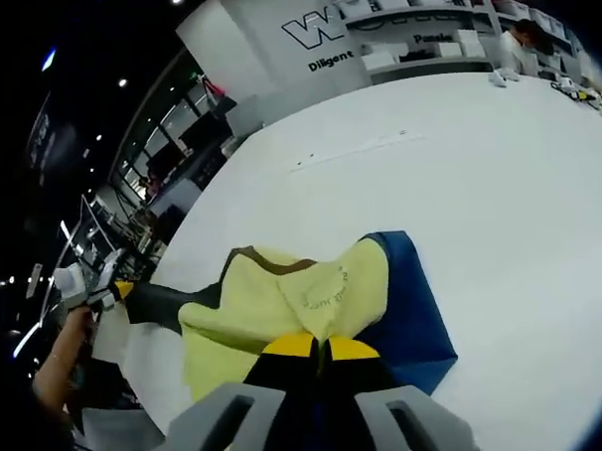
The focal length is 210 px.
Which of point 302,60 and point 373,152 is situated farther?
point 302,60

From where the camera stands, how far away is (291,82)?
6.978 ft

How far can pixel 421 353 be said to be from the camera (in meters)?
0.11

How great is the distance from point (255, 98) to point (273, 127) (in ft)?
4.51

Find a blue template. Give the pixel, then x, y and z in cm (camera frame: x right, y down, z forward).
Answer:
[409,308], at (8.2, 6.2, 13.4)

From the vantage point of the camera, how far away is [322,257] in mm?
241

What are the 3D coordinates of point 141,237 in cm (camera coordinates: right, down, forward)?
(-366.8, 20.8, 376.9)

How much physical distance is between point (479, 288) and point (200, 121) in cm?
367.4

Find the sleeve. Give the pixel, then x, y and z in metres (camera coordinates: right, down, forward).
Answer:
(156,304), at (-0.272, 0.139, 0.301)

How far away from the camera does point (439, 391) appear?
9.1cm

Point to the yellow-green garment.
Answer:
(285, 308)

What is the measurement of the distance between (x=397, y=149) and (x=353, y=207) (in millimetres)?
149

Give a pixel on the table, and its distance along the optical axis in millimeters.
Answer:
(464, 159), 225 millimeters

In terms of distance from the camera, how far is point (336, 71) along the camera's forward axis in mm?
1930

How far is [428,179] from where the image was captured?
23.7 centimetres

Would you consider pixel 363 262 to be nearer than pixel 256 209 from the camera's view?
Yes

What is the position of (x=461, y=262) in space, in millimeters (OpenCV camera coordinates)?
(148, 32, 150)

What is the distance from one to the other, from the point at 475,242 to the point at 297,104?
1.07m

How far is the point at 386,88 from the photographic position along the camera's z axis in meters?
0.62

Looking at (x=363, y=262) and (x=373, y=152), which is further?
(x=373, y=152)

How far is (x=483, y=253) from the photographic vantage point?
0.14 meters
